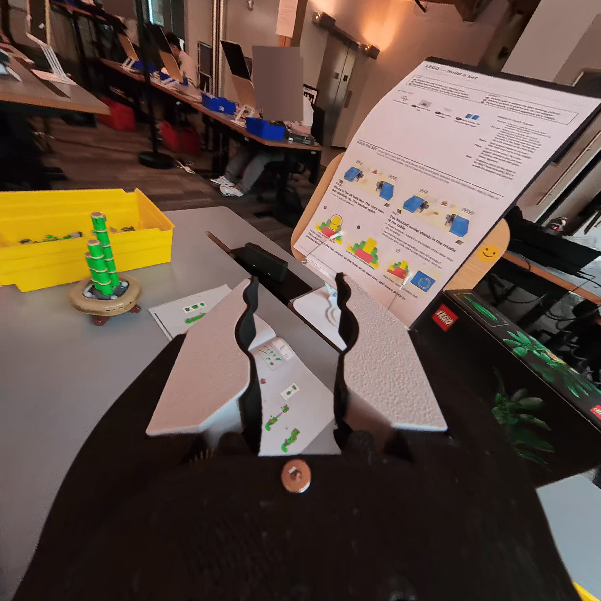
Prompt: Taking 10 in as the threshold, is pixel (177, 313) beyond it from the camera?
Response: Yes.

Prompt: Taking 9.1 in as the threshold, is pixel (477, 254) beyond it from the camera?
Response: Yes.

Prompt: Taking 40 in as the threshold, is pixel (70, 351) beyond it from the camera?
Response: No.

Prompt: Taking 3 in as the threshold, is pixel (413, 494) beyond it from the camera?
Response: No.

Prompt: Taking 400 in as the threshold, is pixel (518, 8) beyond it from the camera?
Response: No.

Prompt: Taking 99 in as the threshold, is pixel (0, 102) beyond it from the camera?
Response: No.

